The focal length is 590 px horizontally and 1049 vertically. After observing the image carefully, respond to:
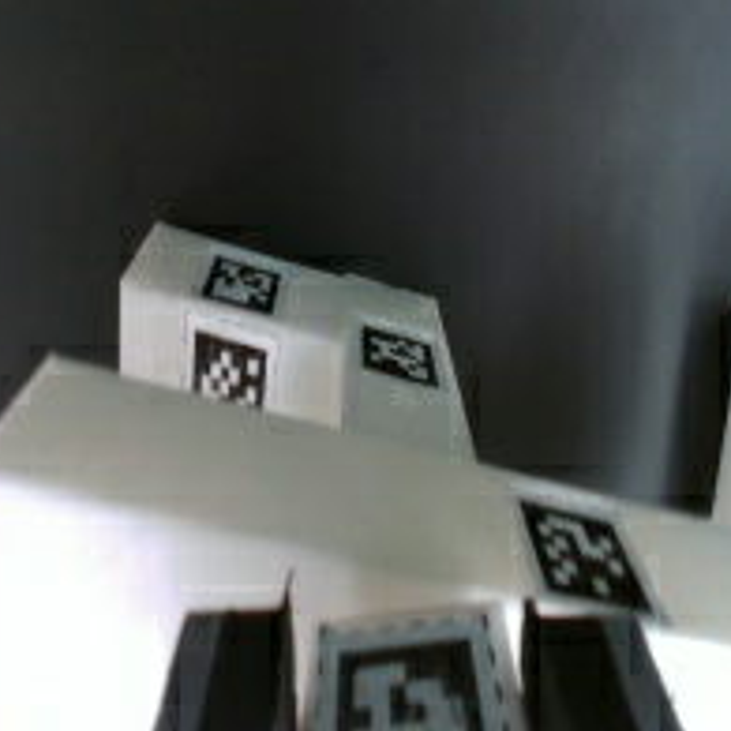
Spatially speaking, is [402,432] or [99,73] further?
[99,73]

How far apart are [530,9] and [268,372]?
3.85 inches

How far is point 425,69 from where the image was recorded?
17.7cm

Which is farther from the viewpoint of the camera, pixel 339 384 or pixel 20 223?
pixel 20 223

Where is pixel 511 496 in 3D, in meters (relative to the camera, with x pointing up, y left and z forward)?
(-0.015, -0.029, 0.119)

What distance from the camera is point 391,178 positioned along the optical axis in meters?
0.183

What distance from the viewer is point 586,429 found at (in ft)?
0.657

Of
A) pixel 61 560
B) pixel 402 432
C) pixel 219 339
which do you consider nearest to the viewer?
pixel 61 560

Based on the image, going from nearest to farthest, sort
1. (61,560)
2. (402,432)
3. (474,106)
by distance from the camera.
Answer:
(61,560), (402,432), (474,106)

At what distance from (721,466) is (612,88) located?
81 millimetres

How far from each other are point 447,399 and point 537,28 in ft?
0.245

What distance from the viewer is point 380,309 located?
0.175 m

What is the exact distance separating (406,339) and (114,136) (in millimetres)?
96

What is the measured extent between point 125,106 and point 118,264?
2.8cm

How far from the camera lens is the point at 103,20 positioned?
0.174 meters

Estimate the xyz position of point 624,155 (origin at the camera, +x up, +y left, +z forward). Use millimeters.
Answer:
(37, -80, 183)

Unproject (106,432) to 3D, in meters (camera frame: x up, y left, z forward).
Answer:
(-0.007, 0.046, 0.106)

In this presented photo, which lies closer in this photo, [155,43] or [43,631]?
[43,631]

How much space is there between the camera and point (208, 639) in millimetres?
77

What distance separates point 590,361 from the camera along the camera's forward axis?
0.196 metres

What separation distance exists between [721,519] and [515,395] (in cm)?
7.1

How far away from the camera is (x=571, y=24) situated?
6.91 inches

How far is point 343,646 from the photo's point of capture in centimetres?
8.8
